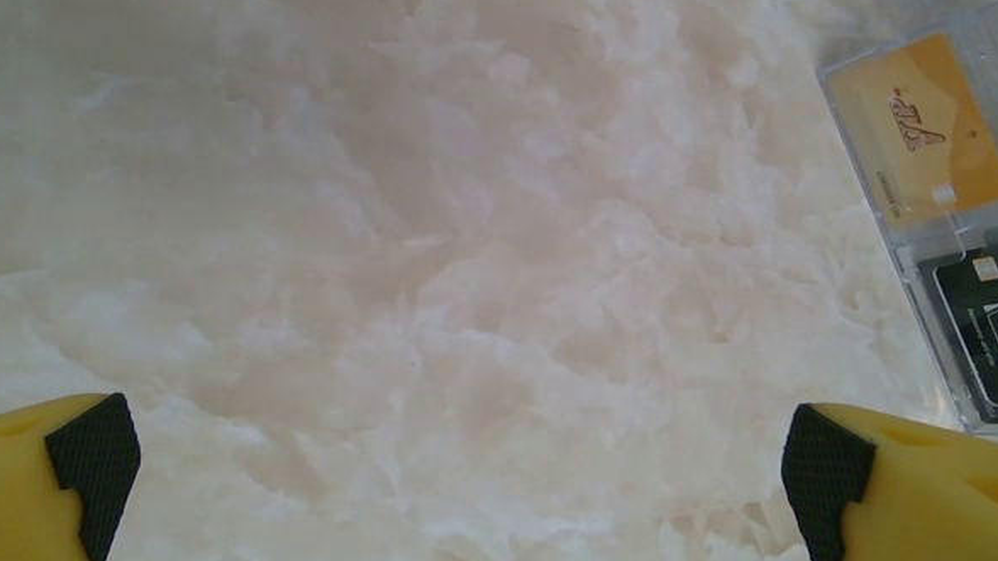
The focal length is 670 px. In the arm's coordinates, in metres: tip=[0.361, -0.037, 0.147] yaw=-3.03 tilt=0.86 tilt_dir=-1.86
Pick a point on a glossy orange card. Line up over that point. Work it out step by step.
Glossy orange card: at (925, 124)
Spot straight below the gripper: (283, 417)
Error right in the picture ≈ 0.296 m
Error up in the picture ≈ 0.137 m
Picture right, in the arm's axes = (cos(yaw), sin(yaw)) = (cos(-3.03), sin(-3.03)) = (-0.994, -0.111)
Picture up, in the arm's axes = (-sin(yaw), cos(yaw)) = (0.111, -0.994)
Move = error right * picture right + error up * picture up = 0.296 * (-0.994, -0.111) + 0.137 * (0.111, -0.994) = (-0.279, -0.169) m
New position = tip + move = (0.361, -0.037) + (-0.279, -0.169) = (0.082, -0.206) m
Length of the move = sqrt((-0.279)^2 + (-0.169)^2) = 0.326 m
Lined up before moving (within 0.02 m)? 0.326 >= 0.02, so no
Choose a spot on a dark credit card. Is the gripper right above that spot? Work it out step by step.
Dark credit card: at (978, 326)
Spot straight below the gripper: (283, 417)
Error right in the picture ≈ 0.331 m
Error up in the picture ≈ 0.041 m
Picture right, in the arm's axes = (cos(yaw), sin(yaw)) = (cos(-3.03), sin(-3.03)) = (-0.994, -0.111)
Picture up, in the arm's axes = (-sin(yaw), cos(yaw)) = (0.111, -0.994)
Move = error right * picture right + error up * picture up = 0.331 * (-0.994, -0.111) + 0.041 * (0.111, -0.994) = (-0.324, -0.077) m
New position = tip + move = (0.361, -0.037) + (-0.324, -0.077) = (0.037, -0.114) m
Length of the move = sqrt((-0.324)^2 + (-0.077)^2) = 0.333 m
Lined up (within 0.02 m)? 0.333 >= 0.02, so no
